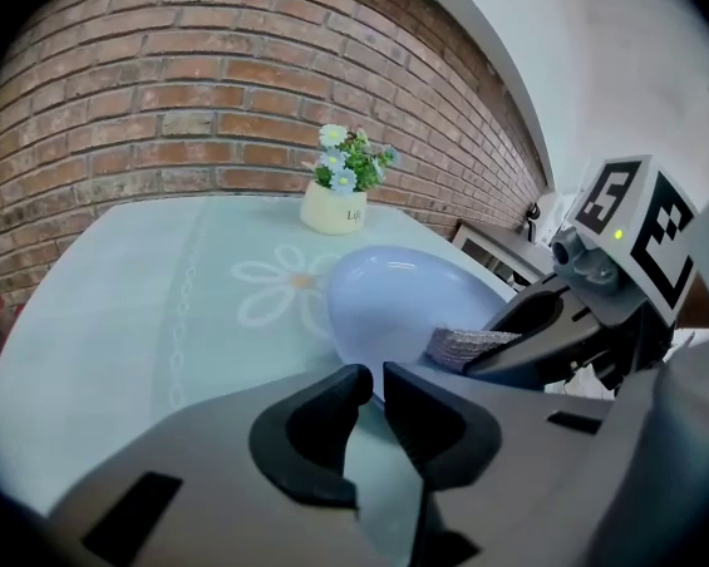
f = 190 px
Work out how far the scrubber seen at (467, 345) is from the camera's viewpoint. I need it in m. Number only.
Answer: 0.125
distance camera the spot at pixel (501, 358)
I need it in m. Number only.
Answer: 0.105
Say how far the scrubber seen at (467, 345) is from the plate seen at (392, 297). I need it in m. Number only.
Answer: 0.103
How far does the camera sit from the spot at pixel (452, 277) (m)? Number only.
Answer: 0.261
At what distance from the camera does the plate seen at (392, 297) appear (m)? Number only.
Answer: 0.214
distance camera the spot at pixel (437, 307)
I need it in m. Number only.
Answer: 0.223
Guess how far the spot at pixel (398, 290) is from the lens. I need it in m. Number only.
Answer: 0.228
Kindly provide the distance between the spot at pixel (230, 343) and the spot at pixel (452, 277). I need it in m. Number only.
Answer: 0.280
